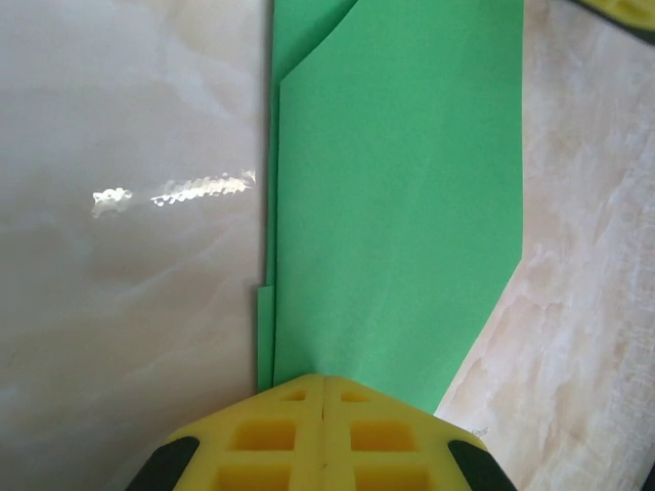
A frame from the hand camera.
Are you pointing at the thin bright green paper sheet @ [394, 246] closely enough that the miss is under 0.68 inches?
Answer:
nope
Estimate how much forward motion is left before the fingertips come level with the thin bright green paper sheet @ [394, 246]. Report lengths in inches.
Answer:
Approximately 0.9 inches.
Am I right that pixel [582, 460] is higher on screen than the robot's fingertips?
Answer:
Nope.
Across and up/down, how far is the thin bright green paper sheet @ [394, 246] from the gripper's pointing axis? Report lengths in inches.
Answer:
Right 0.7 inches, up 1.1 inches.
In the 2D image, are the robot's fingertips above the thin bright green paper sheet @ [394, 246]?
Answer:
Nope.
